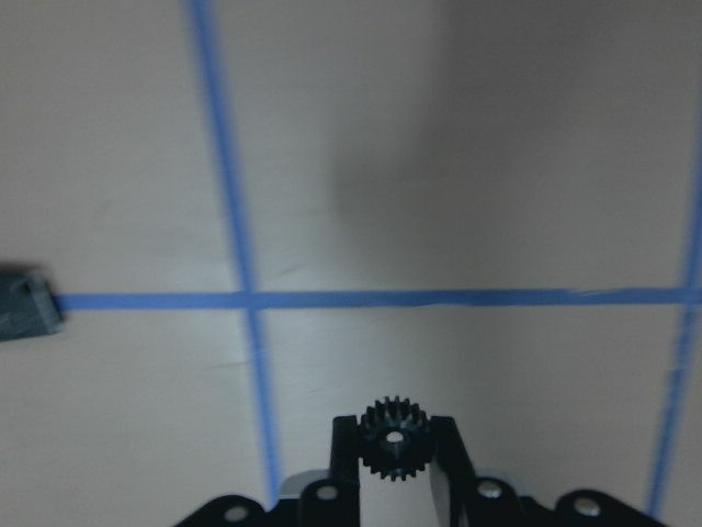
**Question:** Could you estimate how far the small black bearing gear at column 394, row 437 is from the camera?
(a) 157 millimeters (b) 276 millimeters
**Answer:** (a)

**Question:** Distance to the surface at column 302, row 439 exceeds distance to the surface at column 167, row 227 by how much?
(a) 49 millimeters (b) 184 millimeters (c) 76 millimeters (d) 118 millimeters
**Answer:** (a)

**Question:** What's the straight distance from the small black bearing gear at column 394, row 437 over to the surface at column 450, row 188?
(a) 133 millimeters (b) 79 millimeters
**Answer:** (a)

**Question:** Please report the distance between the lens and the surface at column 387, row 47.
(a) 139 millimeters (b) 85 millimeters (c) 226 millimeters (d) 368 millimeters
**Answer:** (c)

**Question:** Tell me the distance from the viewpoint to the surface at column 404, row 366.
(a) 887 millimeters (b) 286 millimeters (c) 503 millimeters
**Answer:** (b)

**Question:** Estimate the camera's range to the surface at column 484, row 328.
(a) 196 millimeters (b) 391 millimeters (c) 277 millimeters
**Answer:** (c)

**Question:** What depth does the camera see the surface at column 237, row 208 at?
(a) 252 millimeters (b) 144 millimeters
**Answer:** (a)

